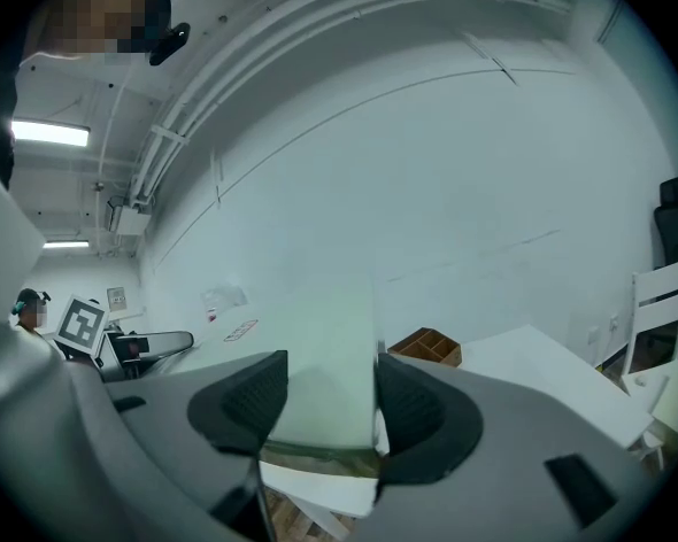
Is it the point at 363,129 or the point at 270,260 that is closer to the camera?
the point at 363,129

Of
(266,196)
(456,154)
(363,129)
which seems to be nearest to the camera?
(456,154)

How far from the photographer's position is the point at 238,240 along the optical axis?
126.7cm

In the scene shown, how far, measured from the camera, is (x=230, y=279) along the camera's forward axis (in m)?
1.343

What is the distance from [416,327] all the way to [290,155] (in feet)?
4.372

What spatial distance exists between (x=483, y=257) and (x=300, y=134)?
1332 mm

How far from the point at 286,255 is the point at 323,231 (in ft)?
0.999

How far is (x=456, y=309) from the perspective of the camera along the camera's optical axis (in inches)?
30.18

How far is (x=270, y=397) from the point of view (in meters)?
0.076

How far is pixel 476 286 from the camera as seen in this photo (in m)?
0.726

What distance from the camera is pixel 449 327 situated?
78.3cm

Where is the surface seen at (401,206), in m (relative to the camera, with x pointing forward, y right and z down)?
(0.825, 0.321, -0.329)

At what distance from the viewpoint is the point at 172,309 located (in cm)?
199.8

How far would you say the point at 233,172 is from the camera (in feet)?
4.096

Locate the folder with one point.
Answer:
(318,374)

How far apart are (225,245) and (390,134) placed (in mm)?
1486

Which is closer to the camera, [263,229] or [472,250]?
[472,250]

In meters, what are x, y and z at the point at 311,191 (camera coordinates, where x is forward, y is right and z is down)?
(0.995, -0.164, -0.491)
